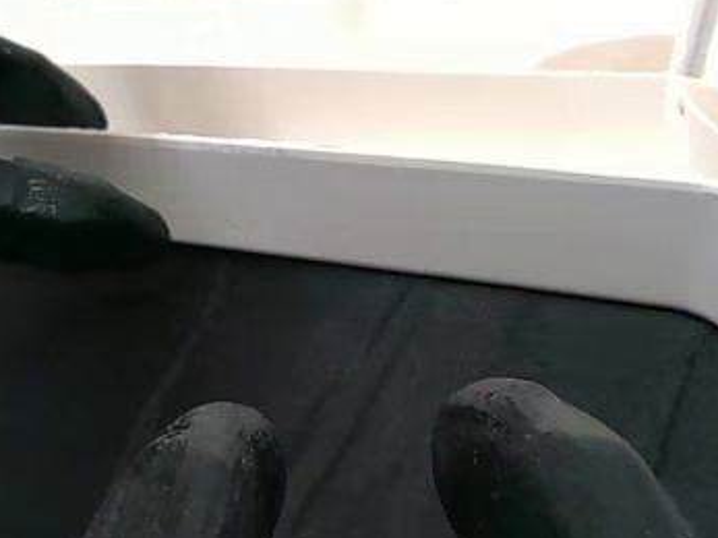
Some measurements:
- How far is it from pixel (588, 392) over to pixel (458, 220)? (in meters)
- About 0.05m.
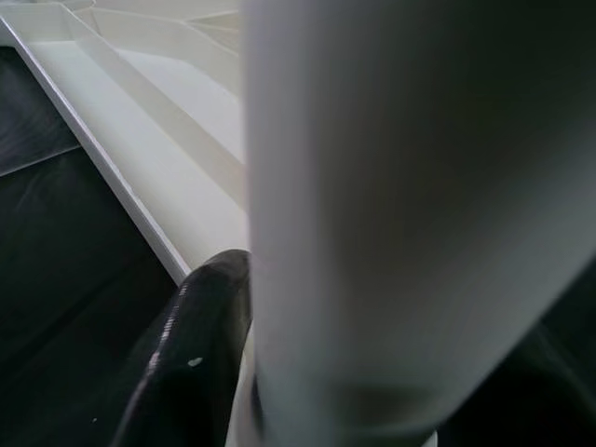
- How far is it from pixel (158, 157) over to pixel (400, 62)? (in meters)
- About 0.14m.
